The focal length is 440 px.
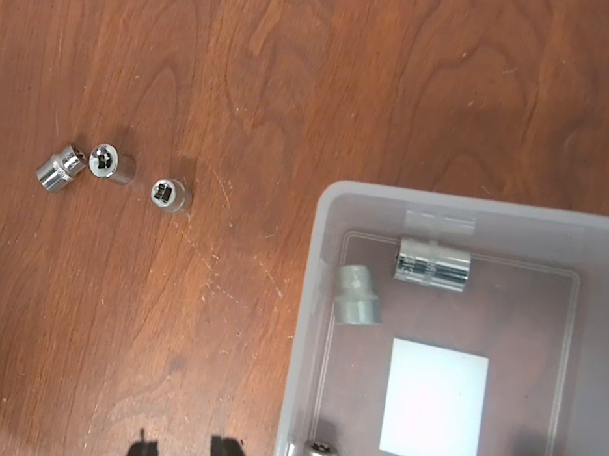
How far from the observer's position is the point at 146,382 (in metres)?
0.213

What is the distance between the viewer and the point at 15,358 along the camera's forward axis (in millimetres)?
219

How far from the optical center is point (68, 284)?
0.219m

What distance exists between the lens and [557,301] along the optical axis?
0.681 feet

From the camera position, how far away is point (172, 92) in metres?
0.222

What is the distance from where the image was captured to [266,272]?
21.4 cm

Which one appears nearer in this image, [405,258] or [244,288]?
[405,258]

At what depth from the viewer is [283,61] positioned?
22.0 cm

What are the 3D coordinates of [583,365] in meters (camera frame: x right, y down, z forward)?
(0.102, 0.049, 0.205)

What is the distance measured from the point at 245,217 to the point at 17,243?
136 millimetres

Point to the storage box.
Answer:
(313, 343)

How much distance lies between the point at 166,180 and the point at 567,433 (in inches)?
7.37

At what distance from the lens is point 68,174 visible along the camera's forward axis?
213mm

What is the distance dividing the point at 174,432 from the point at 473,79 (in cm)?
20.6

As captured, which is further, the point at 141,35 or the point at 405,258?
the point at 141,35

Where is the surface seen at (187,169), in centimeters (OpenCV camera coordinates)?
(-6.1, -2.8, 21.9)

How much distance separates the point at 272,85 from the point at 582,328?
0.159 meters
